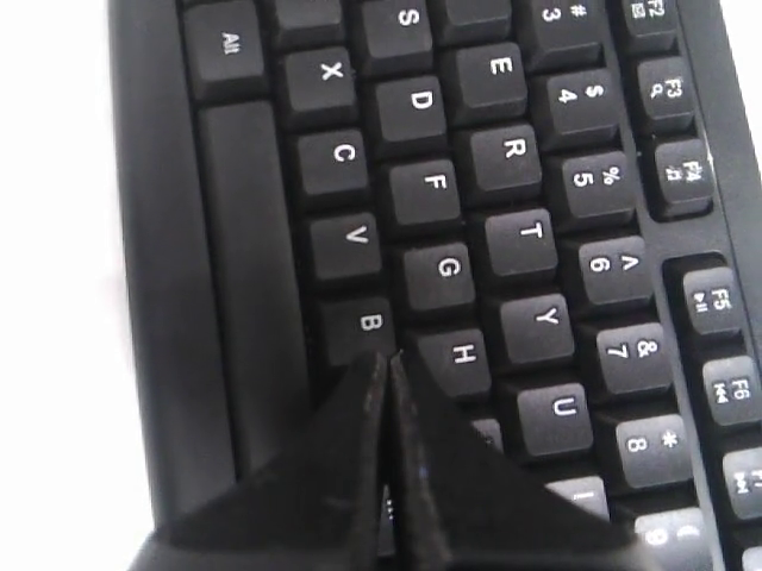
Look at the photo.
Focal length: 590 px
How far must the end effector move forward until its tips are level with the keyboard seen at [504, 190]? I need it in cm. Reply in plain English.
The along-axis distance from the fingertips to the keyboard seen at [504, 190] works out to 2.6 centimeters.
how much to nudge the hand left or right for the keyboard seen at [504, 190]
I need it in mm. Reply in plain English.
The horizontal offset in the image from the tool tip to the keyboard seen at [504, 190] is 26 millimeters to the right.
